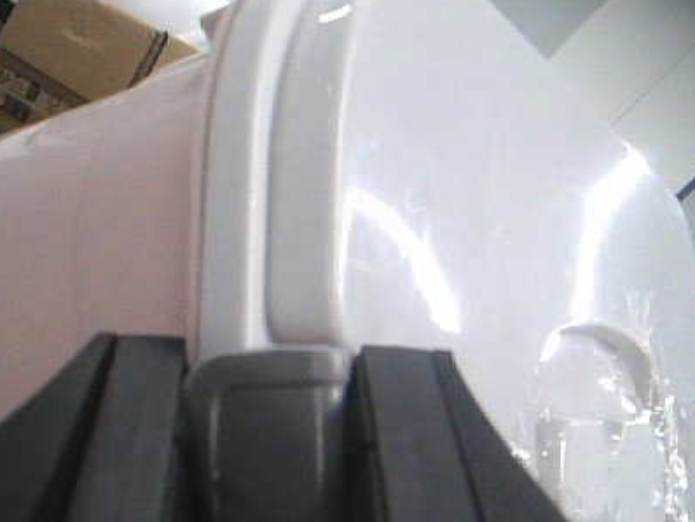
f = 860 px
The range from the camera to the white bin @ <412, 187> is 14.2 centimeters.
Pixel <109, 267> lies at roughly 12.8 centimeters from the camera.
In camera coordinates, pixel <264, 515> has a depth of 9.5 centimeters.
